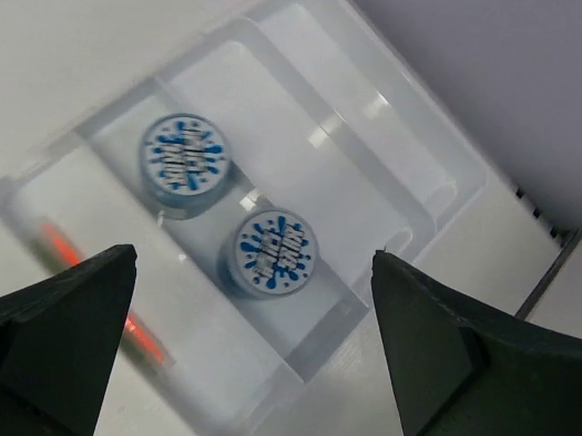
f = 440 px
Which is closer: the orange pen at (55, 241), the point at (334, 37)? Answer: The orange pen at (55, 241), I think.
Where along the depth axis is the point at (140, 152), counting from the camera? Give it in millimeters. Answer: The camera is 291 millimeters from the point at (140, 152).
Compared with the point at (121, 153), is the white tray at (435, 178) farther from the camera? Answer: yes
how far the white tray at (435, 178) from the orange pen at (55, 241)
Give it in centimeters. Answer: About 35.0 centimeters, straight-line.
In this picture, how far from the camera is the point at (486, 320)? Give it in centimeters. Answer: Roughly 8.7 centimeters from the viewpoint.
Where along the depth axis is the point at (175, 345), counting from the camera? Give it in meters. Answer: Its depth is about 0.335 meters.
